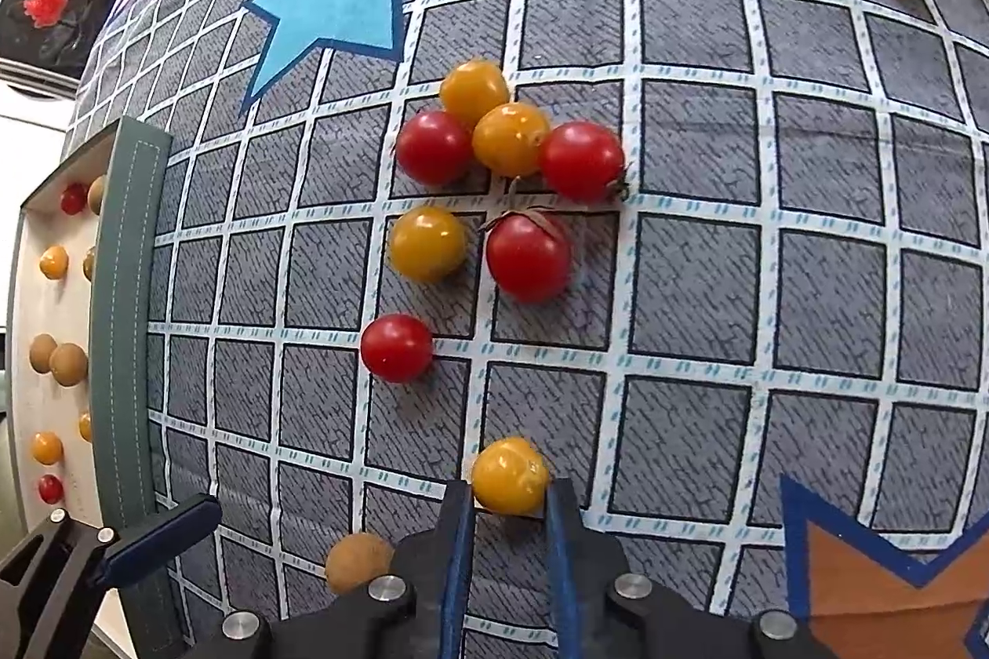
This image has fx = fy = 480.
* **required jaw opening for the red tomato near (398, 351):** 0.020 metres
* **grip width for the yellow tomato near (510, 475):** 0.019 metres
